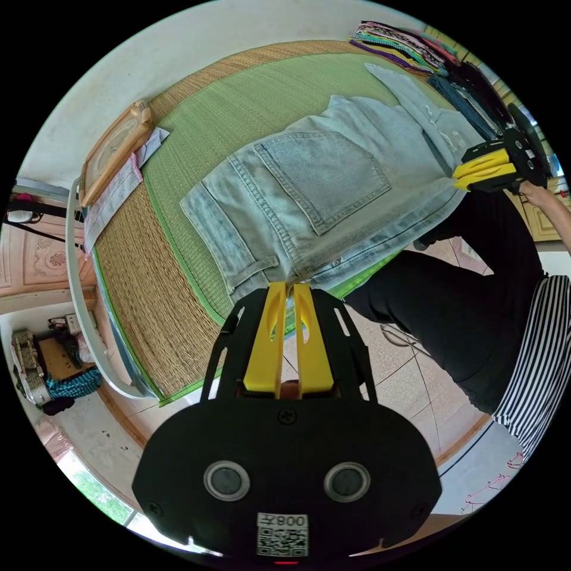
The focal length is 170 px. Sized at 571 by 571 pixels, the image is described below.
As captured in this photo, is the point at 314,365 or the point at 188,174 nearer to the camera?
the point at 314,365

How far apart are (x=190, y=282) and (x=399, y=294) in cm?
40.5

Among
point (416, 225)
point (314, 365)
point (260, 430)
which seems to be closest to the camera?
point (260, 430)

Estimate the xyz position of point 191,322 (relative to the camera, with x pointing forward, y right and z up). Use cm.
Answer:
(30.1, -19.5, -6.2)

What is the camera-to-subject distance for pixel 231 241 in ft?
0.913

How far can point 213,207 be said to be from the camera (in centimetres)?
26.8

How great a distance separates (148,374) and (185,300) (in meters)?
0.250

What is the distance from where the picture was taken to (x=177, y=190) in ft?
0.919

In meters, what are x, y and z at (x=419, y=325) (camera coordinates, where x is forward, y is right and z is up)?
(0.254, 0.243, -0.062)

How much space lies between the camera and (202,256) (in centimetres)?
28.7

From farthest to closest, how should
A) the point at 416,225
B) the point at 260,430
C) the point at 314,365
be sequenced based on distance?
the point at 416,225
the point at 314,365
the point at 260,430

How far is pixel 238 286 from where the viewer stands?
282 millimetres

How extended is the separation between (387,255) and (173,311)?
1.386 feet

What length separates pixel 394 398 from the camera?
975 mm

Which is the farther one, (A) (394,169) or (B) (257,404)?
(A) (394,169)

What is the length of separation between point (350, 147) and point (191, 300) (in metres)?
0.445

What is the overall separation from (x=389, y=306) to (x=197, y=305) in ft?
1.259

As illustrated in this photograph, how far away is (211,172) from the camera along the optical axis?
0.262 meters

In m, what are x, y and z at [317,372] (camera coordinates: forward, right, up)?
(0.067, 0.012, -0.035)

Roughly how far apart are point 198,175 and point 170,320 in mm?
316

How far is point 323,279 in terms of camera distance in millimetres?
260

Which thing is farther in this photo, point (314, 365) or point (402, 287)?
point (402, 287)

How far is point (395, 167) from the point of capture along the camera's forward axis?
0.816 ft
